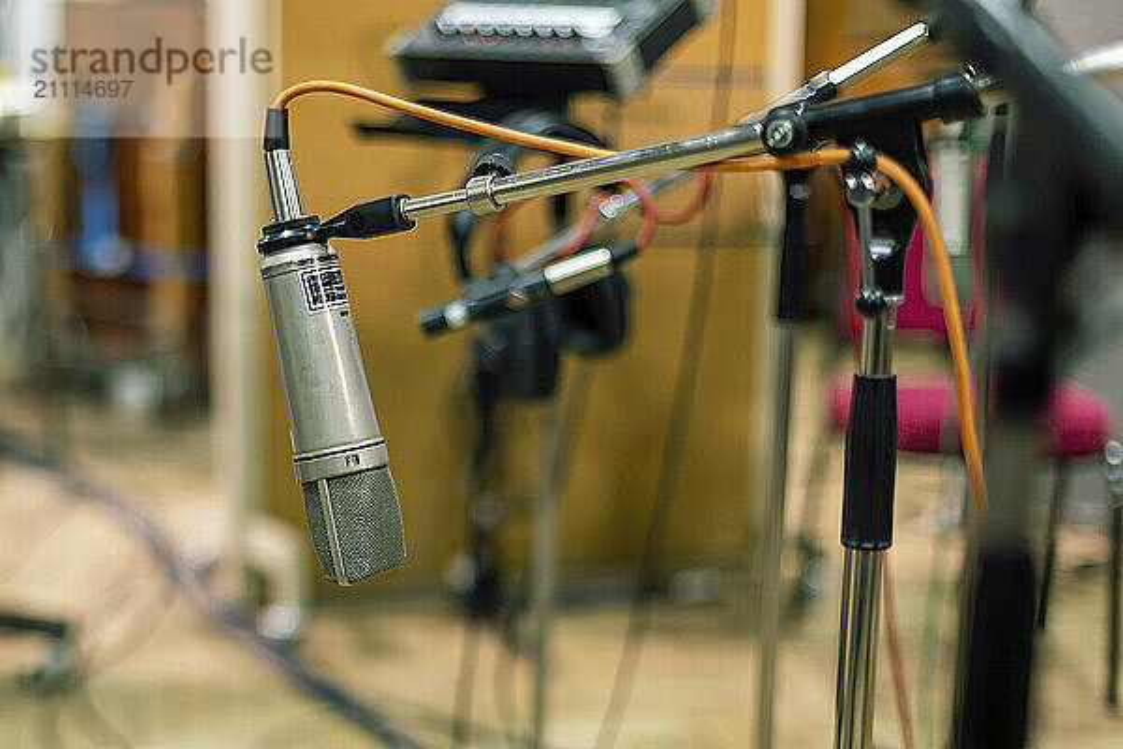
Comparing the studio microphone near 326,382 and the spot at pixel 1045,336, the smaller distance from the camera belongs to the spot at pixel 1045,336.
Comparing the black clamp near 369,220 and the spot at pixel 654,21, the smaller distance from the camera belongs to the black clamp near 369,220.
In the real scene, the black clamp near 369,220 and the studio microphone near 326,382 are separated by 12cm, point to point.
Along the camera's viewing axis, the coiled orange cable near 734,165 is 123cm out.
